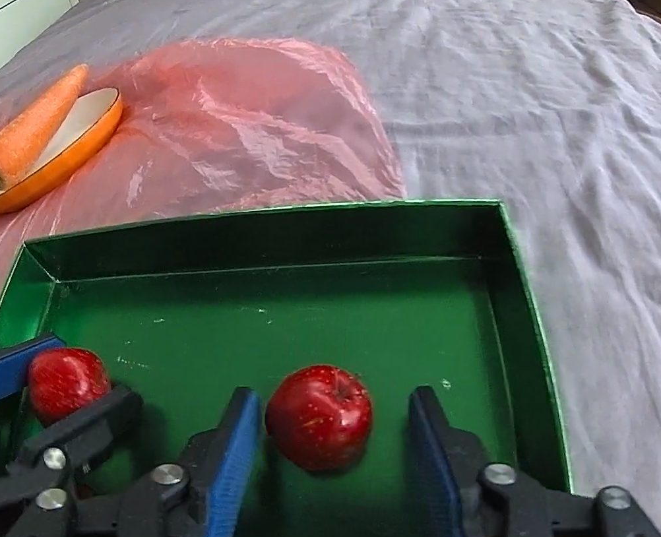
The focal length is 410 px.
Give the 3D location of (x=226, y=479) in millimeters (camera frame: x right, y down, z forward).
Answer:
(-23, 47, 79)

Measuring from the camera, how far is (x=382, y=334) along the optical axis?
0.151 metres

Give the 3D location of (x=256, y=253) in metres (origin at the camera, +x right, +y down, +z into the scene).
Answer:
(-0.031, -0.006, 0.170)

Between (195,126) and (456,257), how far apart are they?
17.9 cm

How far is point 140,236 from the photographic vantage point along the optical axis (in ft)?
0.531

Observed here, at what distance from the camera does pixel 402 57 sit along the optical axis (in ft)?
0.991

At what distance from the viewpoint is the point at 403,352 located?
0.146m

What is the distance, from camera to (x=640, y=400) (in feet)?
0.380

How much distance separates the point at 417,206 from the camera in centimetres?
14.9

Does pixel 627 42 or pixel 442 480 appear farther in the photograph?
pixel 627 42

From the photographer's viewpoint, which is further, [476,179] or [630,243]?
[476,179]

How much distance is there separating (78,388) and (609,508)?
160mm

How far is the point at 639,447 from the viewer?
105 millimetres

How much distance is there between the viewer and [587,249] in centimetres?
16.1

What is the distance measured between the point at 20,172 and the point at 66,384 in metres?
0.270

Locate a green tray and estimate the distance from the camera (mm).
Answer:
(266, 216), 154 mm

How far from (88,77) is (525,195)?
0.451 m

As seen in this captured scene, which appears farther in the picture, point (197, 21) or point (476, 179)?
point (197, 21)
